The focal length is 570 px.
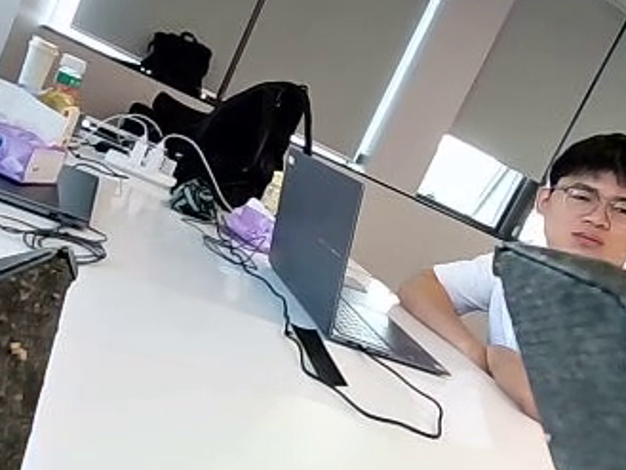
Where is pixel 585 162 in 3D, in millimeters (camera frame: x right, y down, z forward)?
(485, -130, 1075)

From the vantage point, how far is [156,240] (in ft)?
3.00

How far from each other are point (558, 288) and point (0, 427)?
7.6cm

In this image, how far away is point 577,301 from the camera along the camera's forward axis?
76 mm

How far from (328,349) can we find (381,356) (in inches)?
4.53

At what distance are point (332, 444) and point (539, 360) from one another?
0.50 metres

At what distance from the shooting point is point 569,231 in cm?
108.4

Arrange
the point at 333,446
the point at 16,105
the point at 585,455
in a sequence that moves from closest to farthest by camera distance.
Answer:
1. the point at 585,455
2. the point at 333,446
3. the point at 16,105

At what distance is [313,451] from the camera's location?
0.52 m

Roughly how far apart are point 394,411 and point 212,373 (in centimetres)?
25.1

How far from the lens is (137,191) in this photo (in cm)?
120.7

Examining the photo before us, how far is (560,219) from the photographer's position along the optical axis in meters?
1.10

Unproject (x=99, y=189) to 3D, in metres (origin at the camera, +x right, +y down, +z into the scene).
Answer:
(-0.400, -0.086, 1.054)

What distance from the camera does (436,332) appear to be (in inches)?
47.99

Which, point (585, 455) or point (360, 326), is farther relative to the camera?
point (360, 326)

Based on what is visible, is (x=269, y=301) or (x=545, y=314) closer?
(x=545, y=314)

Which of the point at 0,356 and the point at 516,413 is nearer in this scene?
the point at 0,356

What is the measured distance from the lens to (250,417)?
0.53 m

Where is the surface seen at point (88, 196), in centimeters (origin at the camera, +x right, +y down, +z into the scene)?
(-36.6, -6.2, 91.4)

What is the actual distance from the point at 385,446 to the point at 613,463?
0.57 m

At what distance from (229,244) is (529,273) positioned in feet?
3.43

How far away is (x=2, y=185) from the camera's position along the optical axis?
2.485ft

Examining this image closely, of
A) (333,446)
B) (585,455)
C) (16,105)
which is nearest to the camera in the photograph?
(585,455)
